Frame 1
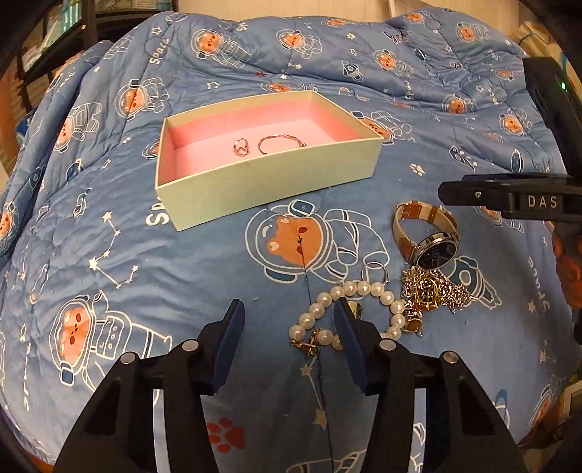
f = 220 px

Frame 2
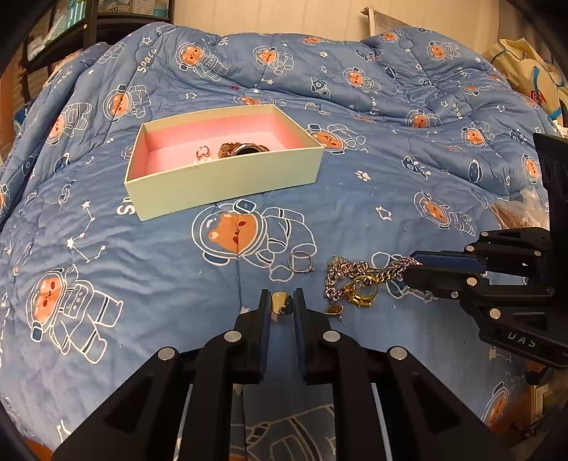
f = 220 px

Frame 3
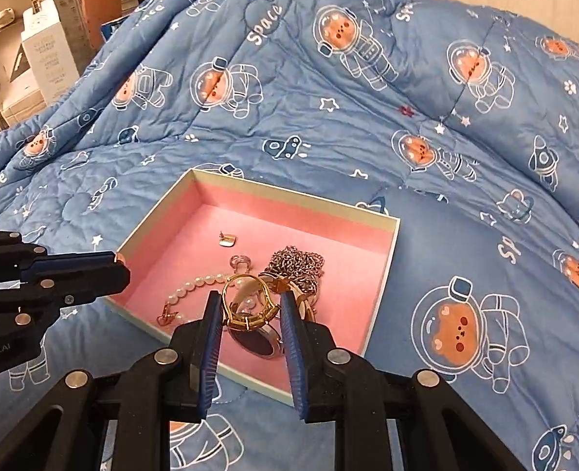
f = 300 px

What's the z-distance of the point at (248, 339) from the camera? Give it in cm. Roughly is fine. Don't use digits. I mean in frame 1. Twelve centimetres
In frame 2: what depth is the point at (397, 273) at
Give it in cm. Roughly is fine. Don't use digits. Thirteen centimetres
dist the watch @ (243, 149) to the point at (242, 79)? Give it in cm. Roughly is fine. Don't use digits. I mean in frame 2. Thirty-five centimetres
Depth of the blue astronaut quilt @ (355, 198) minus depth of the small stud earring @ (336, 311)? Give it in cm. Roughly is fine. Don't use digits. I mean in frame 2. Nine centimetres
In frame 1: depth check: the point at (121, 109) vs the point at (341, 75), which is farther The point at (341, 75)
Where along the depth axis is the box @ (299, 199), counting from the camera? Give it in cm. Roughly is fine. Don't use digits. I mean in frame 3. Twenty-five centimetres
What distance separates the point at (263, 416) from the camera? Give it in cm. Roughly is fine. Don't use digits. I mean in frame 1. Nine centimetres
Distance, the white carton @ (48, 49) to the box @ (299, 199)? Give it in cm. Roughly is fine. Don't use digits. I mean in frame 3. Seventy-one centimetres
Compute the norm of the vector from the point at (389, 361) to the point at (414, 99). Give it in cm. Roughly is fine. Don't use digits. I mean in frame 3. Thirty-three centimetres
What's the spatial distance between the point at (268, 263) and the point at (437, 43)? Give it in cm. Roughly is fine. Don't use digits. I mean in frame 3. Thirty-six centimetres
